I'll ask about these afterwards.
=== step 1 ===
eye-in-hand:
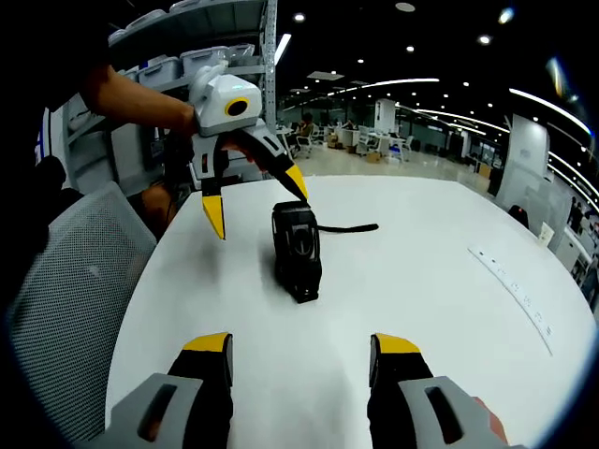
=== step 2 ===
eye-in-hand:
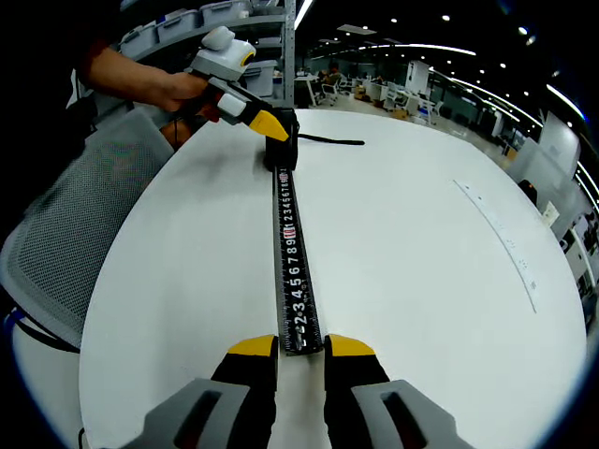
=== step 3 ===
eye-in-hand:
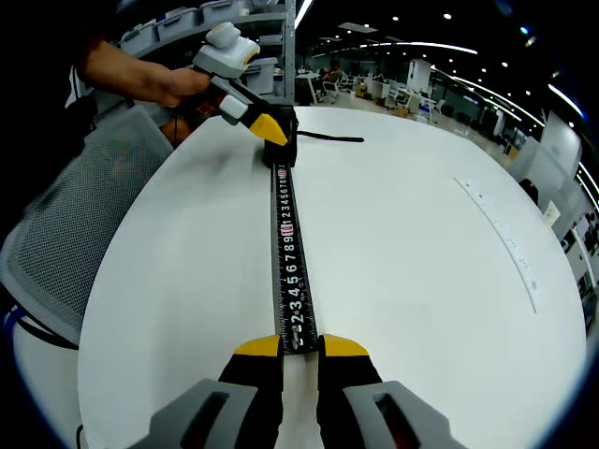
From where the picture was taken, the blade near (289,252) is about 16.4 cm away.
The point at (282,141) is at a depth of 23.0 cm.
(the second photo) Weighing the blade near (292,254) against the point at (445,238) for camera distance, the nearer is the blade near (292,254).
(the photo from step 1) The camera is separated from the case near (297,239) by 19.7 cm.
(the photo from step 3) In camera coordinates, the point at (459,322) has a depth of 12.8 cm.
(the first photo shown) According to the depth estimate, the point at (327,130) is 490.9 cm from the camera.
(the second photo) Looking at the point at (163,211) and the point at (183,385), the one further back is the point at (163,211).
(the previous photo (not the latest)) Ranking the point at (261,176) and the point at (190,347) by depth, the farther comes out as the point at (261,176).
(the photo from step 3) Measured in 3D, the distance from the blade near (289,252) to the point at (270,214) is 6.1 cm.
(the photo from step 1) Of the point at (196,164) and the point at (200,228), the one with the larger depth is the point at (200,228).
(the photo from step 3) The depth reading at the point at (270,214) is 20.7 cm.
